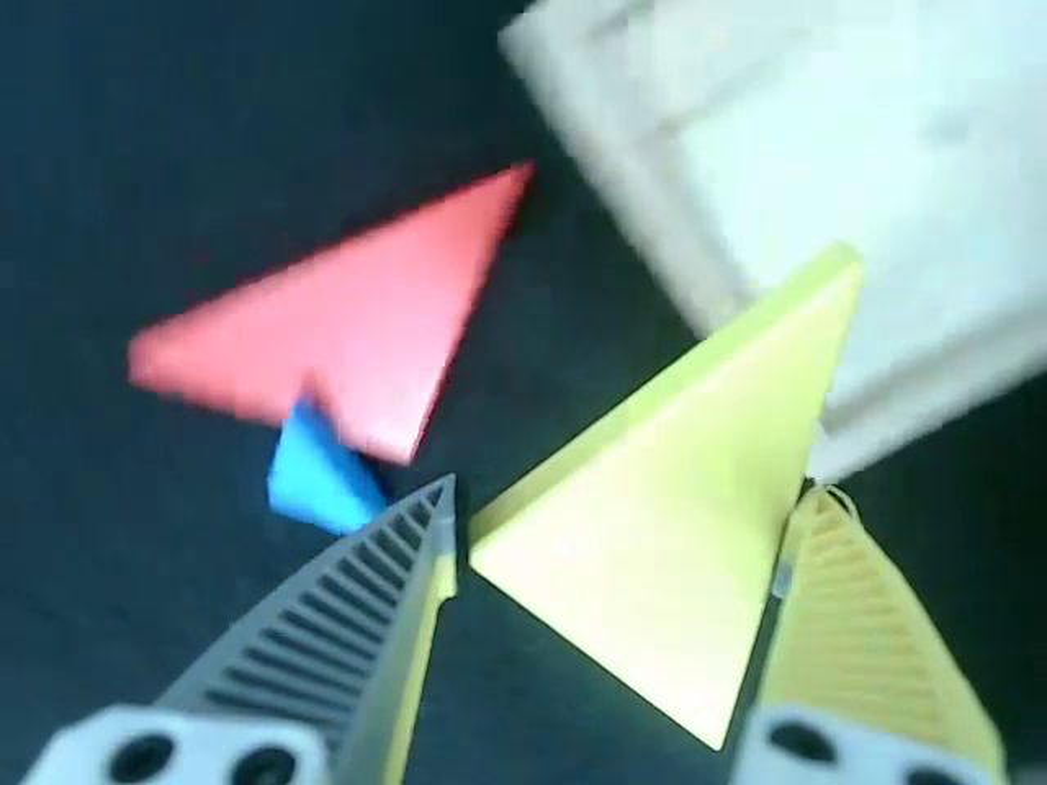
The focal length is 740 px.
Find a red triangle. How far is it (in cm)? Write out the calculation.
Pixel: (346, 344)
Edge pixels: (319, 250), (412, 458)
Size in the image = sqrt((412 - 319)^2 + (458 - 250)^2) = 228 px
Actual size ≈ 5.2 cm
Depth = focal length * actual size / size in the image = 740 * 5.2 / 228 = 16.9 cm
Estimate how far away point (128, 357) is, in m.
0.17
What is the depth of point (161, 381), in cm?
17.3
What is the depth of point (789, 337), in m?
0.08
